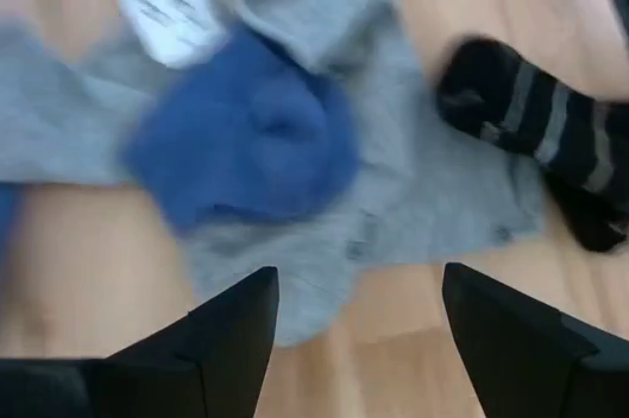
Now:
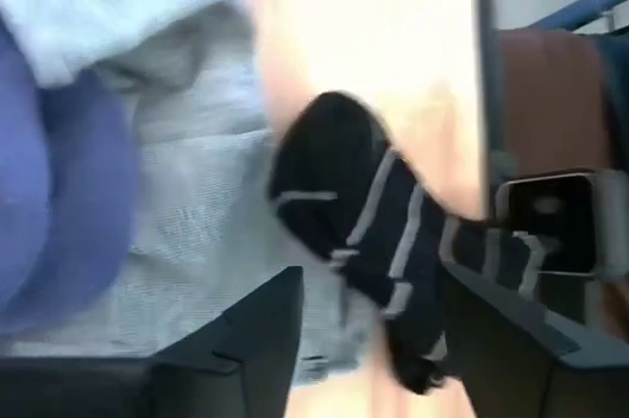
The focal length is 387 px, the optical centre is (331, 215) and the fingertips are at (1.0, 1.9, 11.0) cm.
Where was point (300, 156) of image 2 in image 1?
[450, 79]
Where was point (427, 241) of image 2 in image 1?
[578, 123]
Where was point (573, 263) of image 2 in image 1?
out of view
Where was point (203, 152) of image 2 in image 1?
[389, 97]
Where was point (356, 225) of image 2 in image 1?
[506, 114]
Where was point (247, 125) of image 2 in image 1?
[409, 76]
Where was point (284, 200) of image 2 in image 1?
[444, 106]
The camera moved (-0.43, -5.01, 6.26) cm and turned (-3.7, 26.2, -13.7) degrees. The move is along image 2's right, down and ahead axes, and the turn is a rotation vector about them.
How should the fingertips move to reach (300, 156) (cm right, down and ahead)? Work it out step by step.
In image 1: (450, 79)
Lens distortion: small
With the camera's turn undone = (450, 79) rotated by (3.7, -26.2, 13.7) degrees = (302, 68)
Disparity in y = 68 - 156 = -88 px
Pixels from centre = 68 - 215 = -147 px
Depth = (focal length × move down - pixels from centre × move ahead) / disparity = (387 × (-5.01) - (-147) × 6.26) / (-88) = (-1938.87 - (-920.22)) / (-88) = -1018.65 / (-88) = 11.6 cm
Right of the camera = (x - centre x) × depth / focal length = (300 - 331) × 11.6 / 387 = -0.9 cm
Down from the camera = (y - centre y) × depth / focal length = (156 - 215) × 11.6 / 387 = -1.8 cm
Offset = (right, down, depth) - fingertips = (-0.9, -1.8, 11.6) - (1.0, 1.9, 11.0) = (-1.9, -3.7, 0.6) cm
Between the fingers? no
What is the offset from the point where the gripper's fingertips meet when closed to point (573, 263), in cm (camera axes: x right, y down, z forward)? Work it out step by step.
In image 1: out of view, so can't triangulate
Estimated depth ≈ 15.9 cm
Right of the camera ≈ 10.1 cm
Down from the camera ≈ 2.0 cm
Offset = (right, down, depth) - fingertips = (10.1, 2.0, 15.9) - (1.0, 1.9, 11.0) = (9.1, 0.1, 4.9) cm
Between the fingers? no
